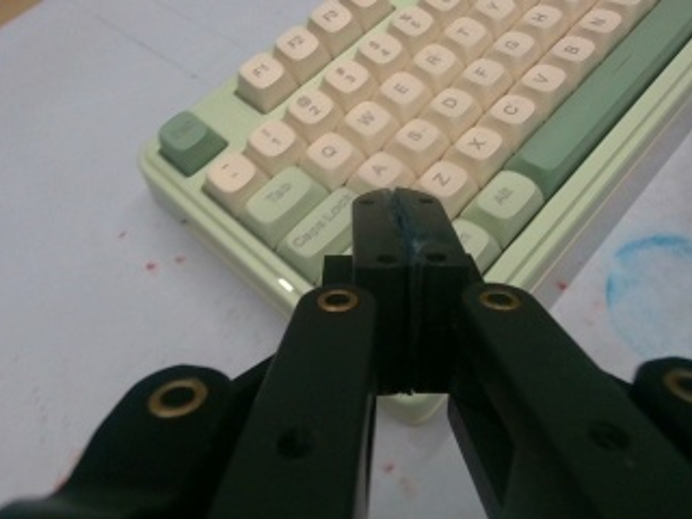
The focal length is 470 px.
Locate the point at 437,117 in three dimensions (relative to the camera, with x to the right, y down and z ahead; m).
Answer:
(0.033, -0.050, 0.164)

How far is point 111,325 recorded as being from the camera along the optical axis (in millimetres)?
180

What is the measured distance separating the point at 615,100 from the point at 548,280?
2.58 inches

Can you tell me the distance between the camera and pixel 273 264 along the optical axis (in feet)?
0.49

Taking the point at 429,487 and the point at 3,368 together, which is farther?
the point at 3,368

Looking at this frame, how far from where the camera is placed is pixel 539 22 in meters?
0.18

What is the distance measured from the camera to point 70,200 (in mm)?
218

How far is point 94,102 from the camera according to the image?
0.821ft

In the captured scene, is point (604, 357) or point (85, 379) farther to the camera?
point (85, 379)

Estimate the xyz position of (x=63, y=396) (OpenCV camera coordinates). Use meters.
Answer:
(-0.099, 0.049, 0.168)

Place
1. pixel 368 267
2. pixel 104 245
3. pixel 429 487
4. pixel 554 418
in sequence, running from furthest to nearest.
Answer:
1. pixel 104 245
2. pixel 429 487
3. pixel 368 267
4. pixel 554 418

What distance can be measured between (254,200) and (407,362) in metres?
0.09

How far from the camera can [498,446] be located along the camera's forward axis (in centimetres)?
7.1

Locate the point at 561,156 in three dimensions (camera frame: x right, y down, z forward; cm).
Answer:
(6.9, -3.3, 14.7)

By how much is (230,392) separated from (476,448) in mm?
40

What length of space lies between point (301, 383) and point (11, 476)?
0.15 m

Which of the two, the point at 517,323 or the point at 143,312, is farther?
the point at 143,312

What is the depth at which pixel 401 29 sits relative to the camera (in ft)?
0.60

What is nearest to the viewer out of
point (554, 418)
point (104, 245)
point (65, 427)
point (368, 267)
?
point (554, 418)

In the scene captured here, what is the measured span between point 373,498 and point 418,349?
0.235ft

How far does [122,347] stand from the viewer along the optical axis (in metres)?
0.17

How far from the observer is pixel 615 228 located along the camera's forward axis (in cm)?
16.2

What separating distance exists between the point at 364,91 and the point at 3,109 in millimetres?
212
